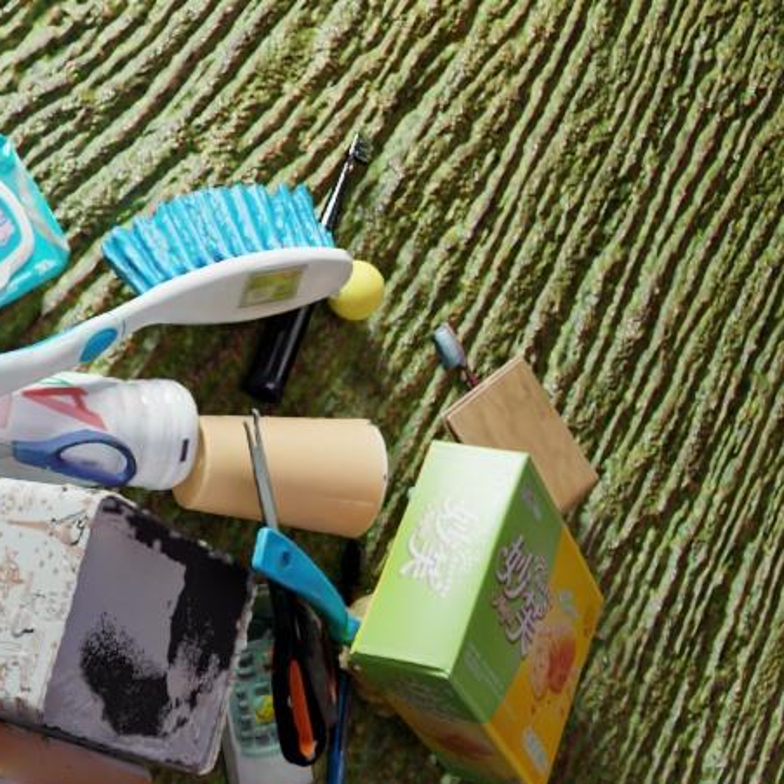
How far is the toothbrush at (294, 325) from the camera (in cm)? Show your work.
Edges: (358, 135), (257, 402)
Real size across the view ≈ 19.4 cm
Size in the image = √((358 − 257)² + (402 − 135)²) = 285 px
Focal length ≈ 1600 px
Depth = focal length × real size / size in the image = 1600 × 19.4 / 285 = 108.9 cm
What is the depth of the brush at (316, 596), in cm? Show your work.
Edges: (254, 549), (394, 715)
Real size across the view ≈ 13.4 cm
Size in the image = √((394 − 254)² + (715 − 549)²) = 217 px
Depth = focal length × real size / size in the image = 1600 × 13.4 / 217 = 98.8 cm
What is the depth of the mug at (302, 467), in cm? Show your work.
Edges: (197, 449), (388, 480)
Real size across the view ≈ 12.4 cm
Size in the image = √((388 − 197)² + (480 − 449)²) = 193 px
Depth = focal length × real size / size in the image = 1600 × 12.4 / 193 = 102.8 cm
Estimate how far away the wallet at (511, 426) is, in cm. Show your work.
Edges: (479, 384), (572, 510)
Real size across the view ≈ 11.2 cm
Size in the image = √((572 − 479)² + (510 − 384)²) = 157 px
Depth = focal length × real size / size in the image = 1600 × 11.2 / 157 = 114.1 cm
